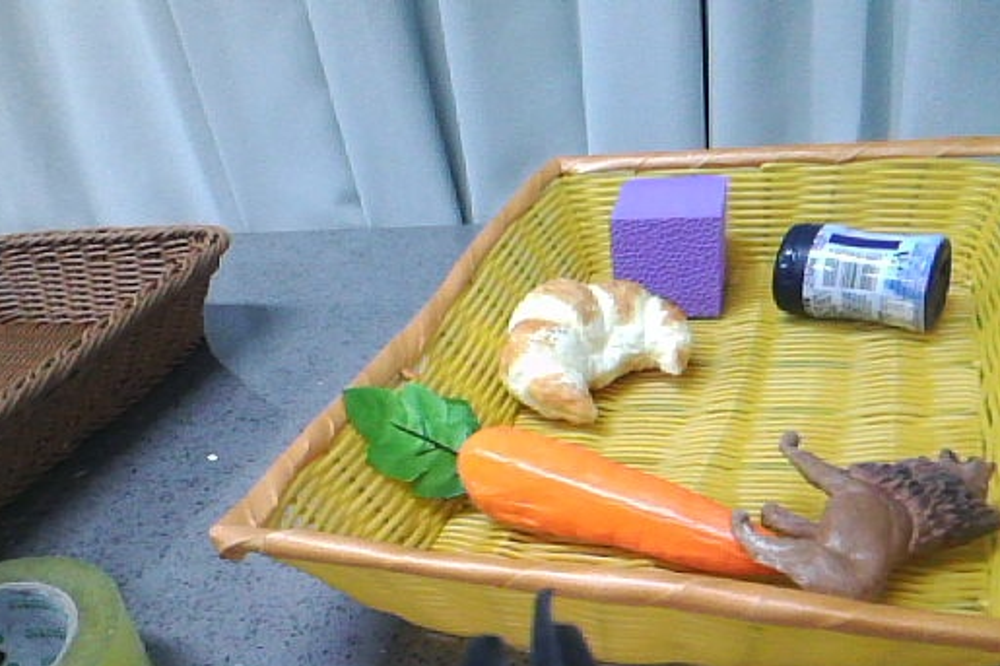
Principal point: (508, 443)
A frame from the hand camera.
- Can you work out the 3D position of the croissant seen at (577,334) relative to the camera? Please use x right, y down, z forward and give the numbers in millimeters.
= [34, -53, 467]
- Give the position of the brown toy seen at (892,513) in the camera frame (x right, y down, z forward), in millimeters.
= [132, 24, 332]
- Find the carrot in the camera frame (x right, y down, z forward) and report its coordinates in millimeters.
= [12, 16, 375]
